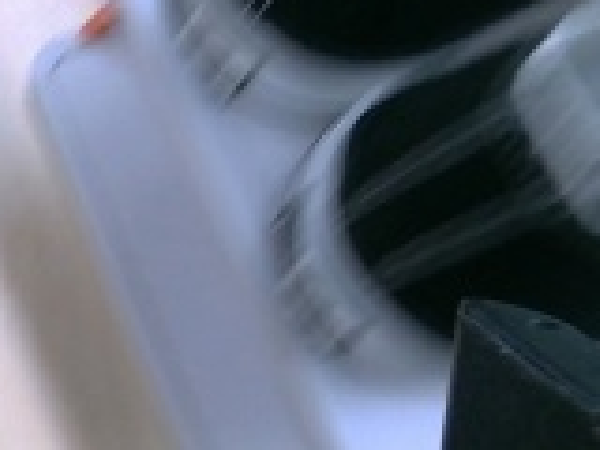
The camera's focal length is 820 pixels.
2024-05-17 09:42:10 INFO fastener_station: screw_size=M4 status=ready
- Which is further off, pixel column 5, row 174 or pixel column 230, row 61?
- pixel column 5, row 174
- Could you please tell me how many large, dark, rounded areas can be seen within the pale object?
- There are two large, dark, rounded areas.
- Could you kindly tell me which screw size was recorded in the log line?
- The recorded screw size is M4.
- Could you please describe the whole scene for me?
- A pale, bluish-white object with dark rounded areas fills much of the view, and it rests by a beige surface on the left. A small orange patch shows at the top left, a pale grey shape is at the right edge, and a dark angular part is at the bottom right. Much of the picture is blurred.
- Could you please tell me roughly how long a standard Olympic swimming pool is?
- 50 metres
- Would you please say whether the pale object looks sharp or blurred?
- It looks blurred.
